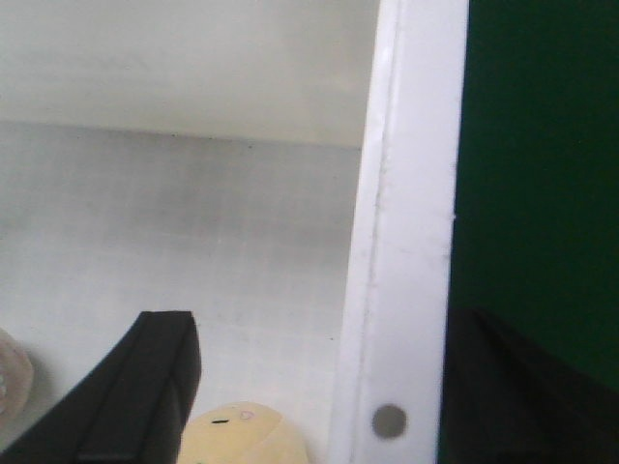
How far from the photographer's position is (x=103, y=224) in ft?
1.094

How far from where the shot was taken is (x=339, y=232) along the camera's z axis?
1.000 feet

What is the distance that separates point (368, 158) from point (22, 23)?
0.219 m

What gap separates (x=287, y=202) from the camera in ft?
1.035

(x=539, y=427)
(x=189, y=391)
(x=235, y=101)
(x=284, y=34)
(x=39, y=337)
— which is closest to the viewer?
(x=539, y=427)

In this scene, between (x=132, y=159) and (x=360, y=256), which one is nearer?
(x=360, y=256)

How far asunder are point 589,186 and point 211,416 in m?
0.289

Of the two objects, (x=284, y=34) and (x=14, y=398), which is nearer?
(x=284, y=34)

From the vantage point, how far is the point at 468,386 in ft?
0.297

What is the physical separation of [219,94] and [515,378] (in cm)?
23.1

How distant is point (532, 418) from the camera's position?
0.083m

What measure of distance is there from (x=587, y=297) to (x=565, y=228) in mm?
48

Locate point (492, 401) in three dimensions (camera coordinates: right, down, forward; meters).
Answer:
(0.032, 0.033, 0.085)

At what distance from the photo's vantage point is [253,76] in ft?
0.826

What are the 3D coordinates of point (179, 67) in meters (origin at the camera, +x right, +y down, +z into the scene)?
(-0.069, -0.078, 0.252)

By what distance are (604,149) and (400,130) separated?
0.311 metres

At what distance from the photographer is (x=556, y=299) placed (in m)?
0.328

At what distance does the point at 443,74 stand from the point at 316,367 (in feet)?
0.758

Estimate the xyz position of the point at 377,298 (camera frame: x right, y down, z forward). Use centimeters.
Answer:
(1.2, 1.5, 8.9)

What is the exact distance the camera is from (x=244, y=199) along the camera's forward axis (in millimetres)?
321

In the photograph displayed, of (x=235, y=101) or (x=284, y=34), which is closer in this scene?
(x=284, y=34)

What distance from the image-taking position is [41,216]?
0.343 metres

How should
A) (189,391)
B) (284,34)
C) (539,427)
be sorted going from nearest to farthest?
(539,427), (189,391), (284,34)
